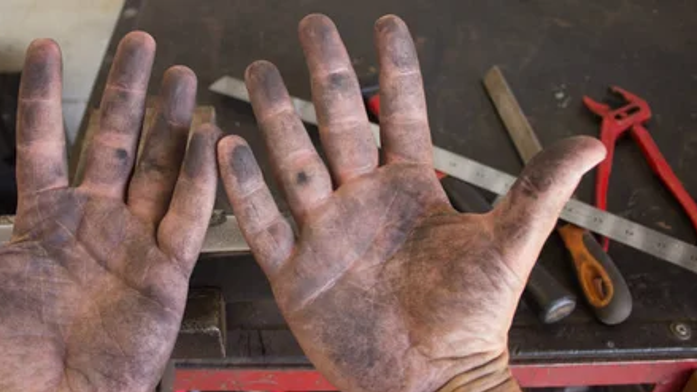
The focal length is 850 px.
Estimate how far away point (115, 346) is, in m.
0.560
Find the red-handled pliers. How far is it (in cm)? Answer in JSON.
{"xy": [651, 154], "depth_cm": 78.3}
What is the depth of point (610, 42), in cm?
91.0
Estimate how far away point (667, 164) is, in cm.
78.5
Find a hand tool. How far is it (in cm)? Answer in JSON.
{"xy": [575, 238], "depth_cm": 70.8}
